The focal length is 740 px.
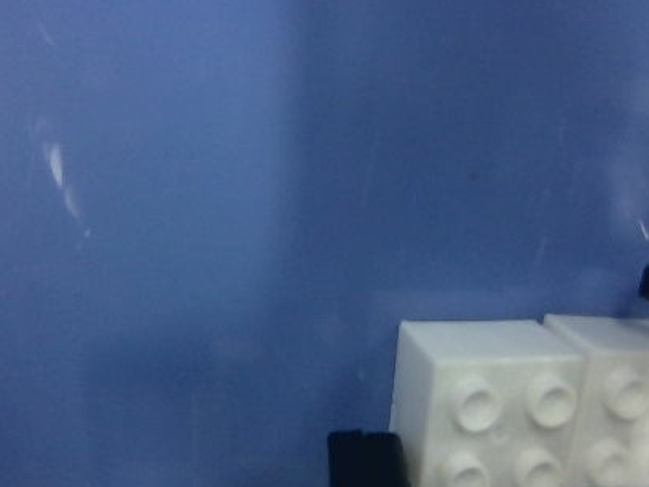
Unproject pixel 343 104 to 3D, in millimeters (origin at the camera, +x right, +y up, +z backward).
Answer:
(4, 27, -144)

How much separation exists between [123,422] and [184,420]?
12 mm

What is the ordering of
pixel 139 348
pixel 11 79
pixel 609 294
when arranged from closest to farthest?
1. pixel 11 79
2. pixel 139 348
3. pixel 609 294

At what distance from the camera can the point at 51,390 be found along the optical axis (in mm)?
146

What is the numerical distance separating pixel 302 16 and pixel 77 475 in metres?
0.103

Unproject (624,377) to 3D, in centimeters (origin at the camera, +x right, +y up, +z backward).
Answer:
(6.0, -2.7, -15.1)

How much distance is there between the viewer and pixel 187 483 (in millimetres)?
160

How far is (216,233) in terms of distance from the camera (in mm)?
145

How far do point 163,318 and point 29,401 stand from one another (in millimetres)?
31

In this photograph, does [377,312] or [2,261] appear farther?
[377,312]

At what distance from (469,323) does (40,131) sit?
0.096 m

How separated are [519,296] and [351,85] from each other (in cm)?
6.1

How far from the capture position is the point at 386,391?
16.5 centimetres

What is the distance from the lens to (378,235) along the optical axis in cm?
15.4

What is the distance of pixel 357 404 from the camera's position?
16.4 centimetres

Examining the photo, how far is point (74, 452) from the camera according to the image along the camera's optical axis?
0.496 ft

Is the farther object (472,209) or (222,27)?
(472,209)

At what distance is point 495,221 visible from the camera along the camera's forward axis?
15.9cm

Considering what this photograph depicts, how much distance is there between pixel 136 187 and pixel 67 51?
0.027 meters

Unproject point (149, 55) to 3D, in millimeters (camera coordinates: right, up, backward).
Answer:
(-32, 34, -133)

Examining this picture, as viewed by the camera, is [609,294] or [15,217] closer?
[15,217]

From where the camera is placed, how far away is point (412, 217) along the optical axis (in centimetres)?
15.5

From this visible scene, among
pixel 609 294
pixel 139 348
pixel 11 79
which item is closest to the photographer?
pixel 11 79
